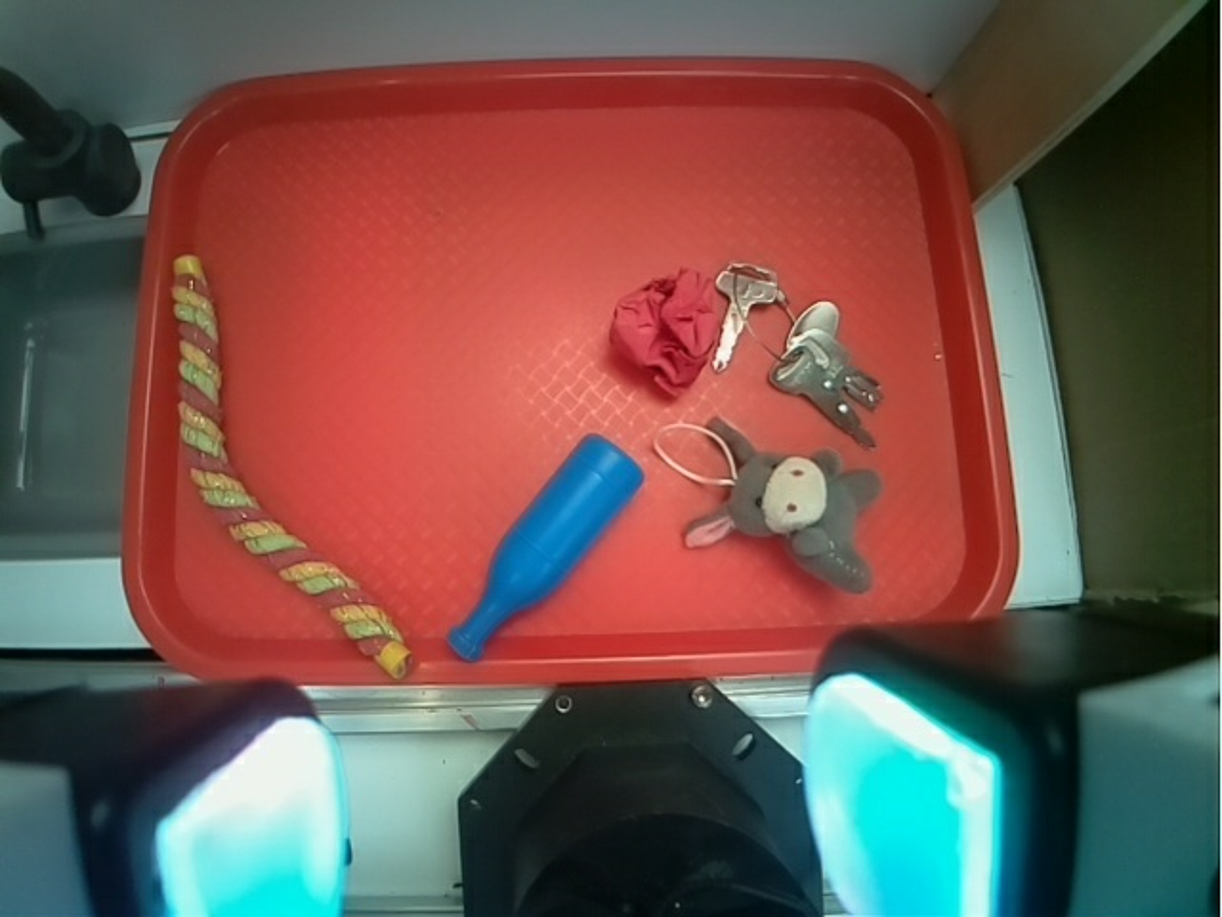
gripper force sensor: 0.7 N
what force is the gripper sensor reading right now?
0.7 N
Exceeds 21cm in width: the tray at (575,136)? Write 1 for yes and 0 for no.
1
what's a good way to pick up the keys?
pinch one key and lift slowly
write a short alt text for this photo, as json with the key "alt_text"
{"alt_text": "a red tray holding a twisted striped stick, a blue bottle, crumpled paper, a bunch of keys and a small plush donkey"}
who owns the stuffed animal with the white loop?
i can't tell who owns it from a photo.
